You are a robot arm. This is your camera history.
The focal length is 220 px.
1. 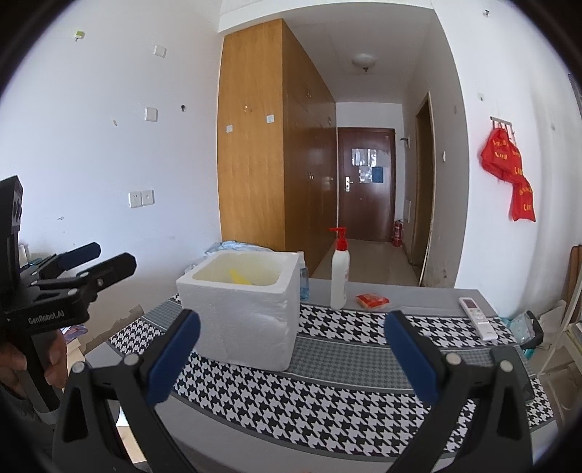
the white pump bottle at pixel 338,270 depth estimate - 0.5 meters
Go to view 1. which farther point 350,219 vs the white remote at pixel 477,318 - Point 350,219
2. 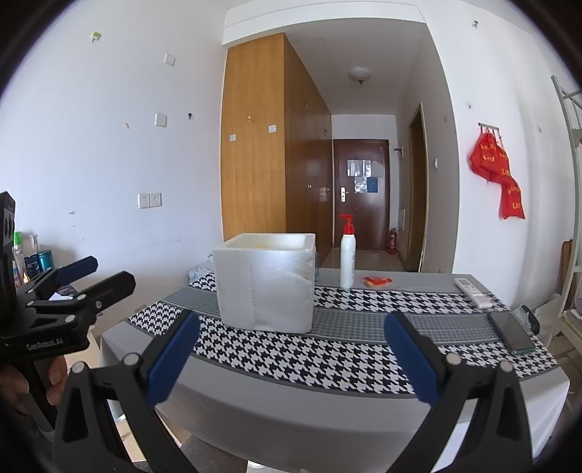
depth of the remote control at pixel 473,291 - 0.4 meters
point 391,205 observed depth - 3.7 meters
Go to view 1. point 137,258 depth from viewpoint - 1.1 meters
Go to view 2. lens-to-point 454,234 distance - 1.3 meters
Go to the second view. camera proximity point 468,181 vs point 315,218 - Point 468,181
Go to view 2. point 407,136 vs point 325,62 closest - Point 325,62
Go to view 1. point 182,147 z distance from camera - 1.3 meters
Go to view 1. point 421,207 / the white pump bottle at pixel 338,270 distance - 2.5 meters
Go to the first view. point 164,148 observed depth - 1.1 meters
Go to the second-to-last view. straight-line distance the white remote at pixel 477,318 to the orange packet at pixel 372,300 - 0.3 meters
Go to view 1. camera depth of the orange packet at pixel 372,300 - 0.5 meters
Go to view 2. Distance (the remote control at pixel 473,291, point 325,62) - 2.6 meters
